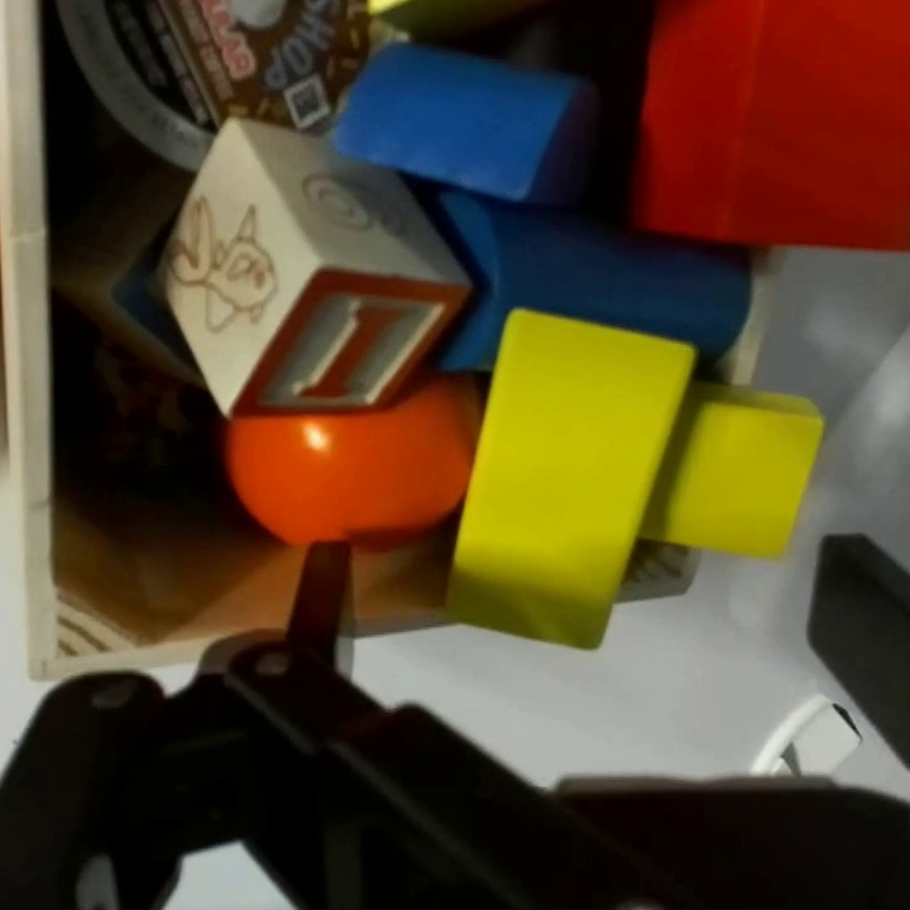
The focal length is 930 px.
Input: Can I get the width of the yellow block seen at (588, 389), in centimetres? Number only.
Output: 2.9
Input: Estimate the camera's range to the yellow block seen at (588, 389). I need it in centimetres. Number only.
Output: 14.3
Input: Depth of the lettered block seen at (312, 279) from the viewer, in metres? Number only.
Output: 0.117
